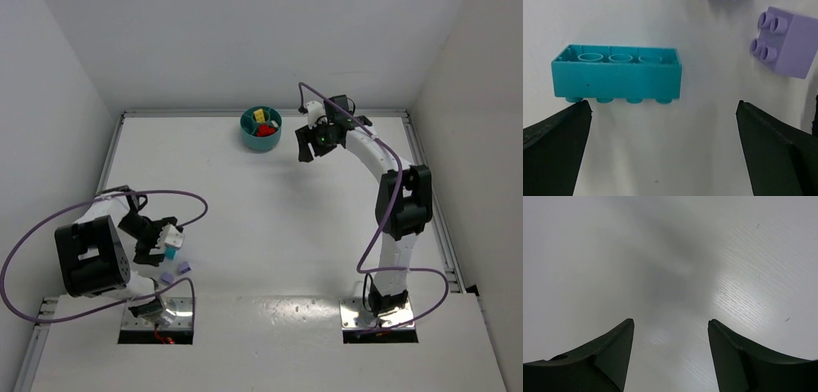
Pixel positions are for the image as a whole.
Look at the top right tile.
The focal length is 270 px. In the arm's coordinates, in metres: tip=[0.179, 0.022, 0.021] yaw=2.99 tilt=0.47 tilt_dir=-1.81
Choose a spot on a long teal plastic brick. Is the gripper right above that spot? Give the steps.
Long teal plastic brick: at (618, 76)
Where the gripper would land: (663, 89)
Error right in the image ≈ -0.021 m
Error up in the image ≈ 0.024 m
Image right, in the arm's axes = (cos(yaw), sin(yaw)) = (cos(2.99), sin(2.99)) = (-0.989, 0.151)
Image up, in the arm's axes = (-sin(yaw), cos(yaw)) = (-0.151, -0.989)
Move = error right * image right + error up * image up = -0.021 * (-0.989, 0.151) + 0.024 * (-0.151, -0.989) = (0.017, -0.027) m
Goal = tip + move = (0.179, 0.022) + (0.017, -0.027) = (0.196, -0.005) m
Length of the move = sqrt(0.017^2 + (-0.027)^2) = 0.032 m
Lined up (within 0.02 m)? 0.032 >= 0.02, so no
